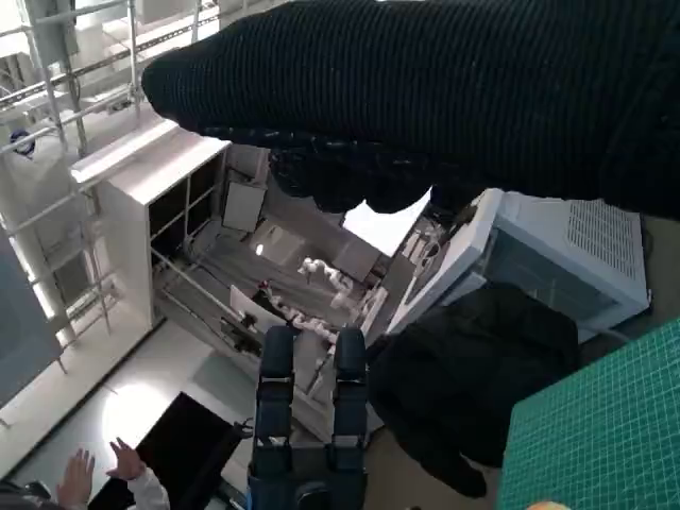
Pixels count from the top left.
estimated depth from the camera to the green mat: 1.5 feet
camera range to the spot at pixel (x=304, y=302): 17.1 feet
